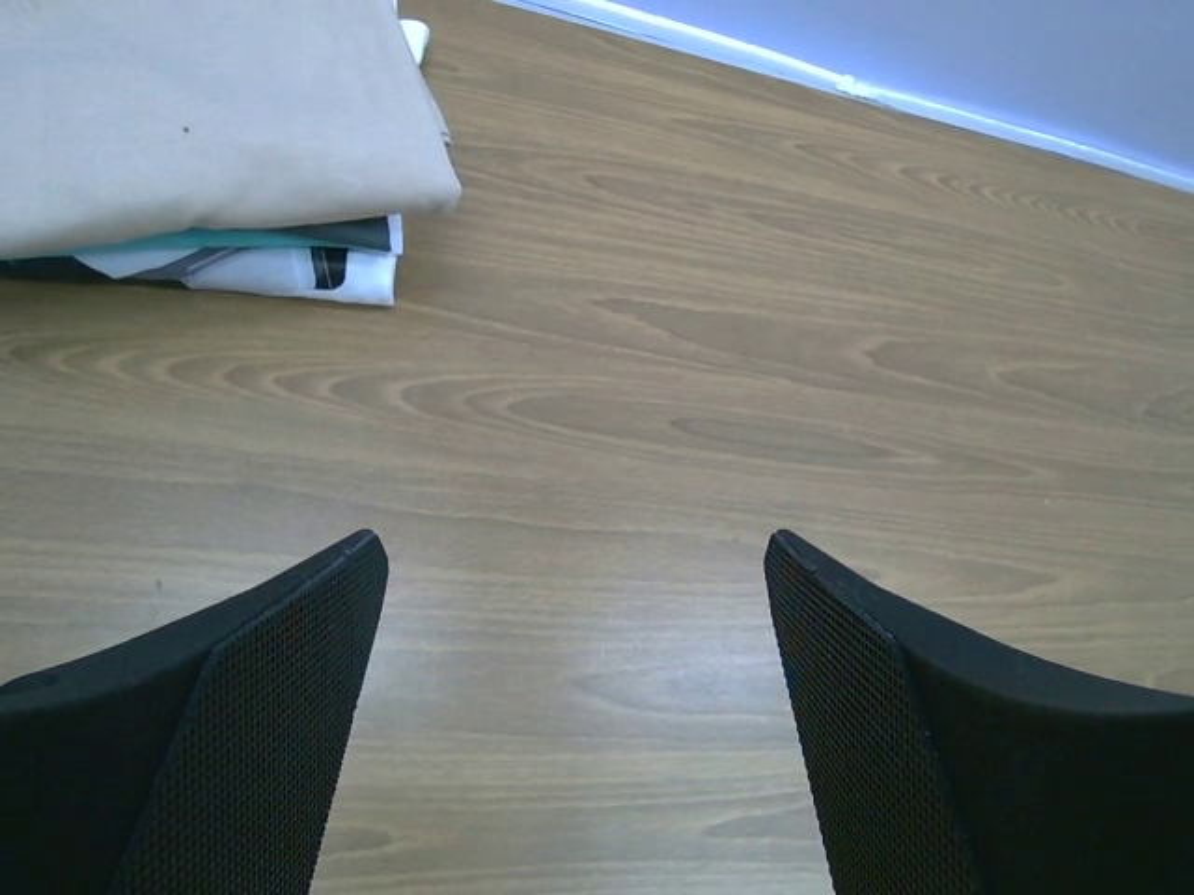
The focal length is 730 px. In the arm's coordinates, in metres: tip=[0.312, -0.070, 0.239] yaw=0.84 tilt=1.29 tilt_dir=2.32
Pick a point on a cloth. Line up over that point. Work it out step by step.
Cloth: pixel (159, 116)
Spot straight below the gripper: (457, 674)
Offset right in the image ≈ -0.148 m
Offset up in the image ≈ 0.206 m
Image right, in the arm's axes = (cos(yaw), sin(yaw)) = (cos(0.84), sin(0.84)) = (0.667, 0.745)
Image up, in the arm's axes = (-sin(yaw), cos(yaw)) = (-0.745, 0.667)
Move = offset right * image right + offset up * image up = -0.148 * (0.667, 0.745) + 0.206 * (-0.745, 0.667) = (-0.252, 0.027) m
Goal = tip + move = (0.312, -0.070) + (-0.252, 0.027) = (0.060, -0.043) m
Distance to move = sqrt((-0.252)^2 + 0.027^2) = 0.253 m
Lined up before the move (within 0.02 m)? 0.253 >= 0.02, so no
